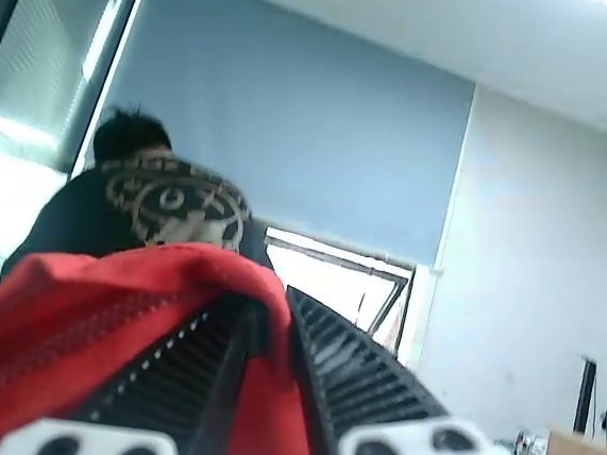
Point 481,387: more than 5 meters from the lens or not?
No.
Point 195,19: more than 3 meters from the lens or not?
No.
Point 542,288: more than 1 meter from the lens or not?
Yes.
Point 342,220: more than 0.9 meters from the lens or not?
Yes.
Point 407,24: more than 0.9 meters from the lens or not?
Yes.
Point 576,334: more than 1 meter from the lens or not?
Yes.
